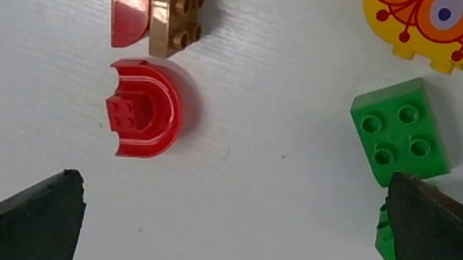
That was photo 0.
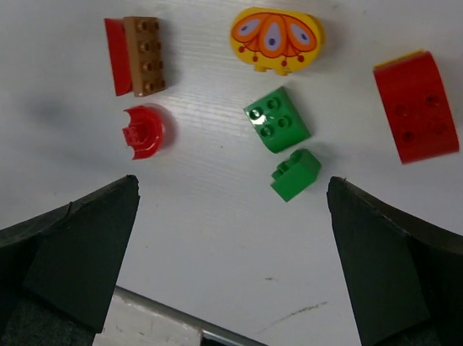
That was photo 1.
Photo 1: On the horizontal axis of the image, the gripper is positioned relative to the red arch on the right.
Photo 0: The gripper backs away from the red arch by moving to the right.
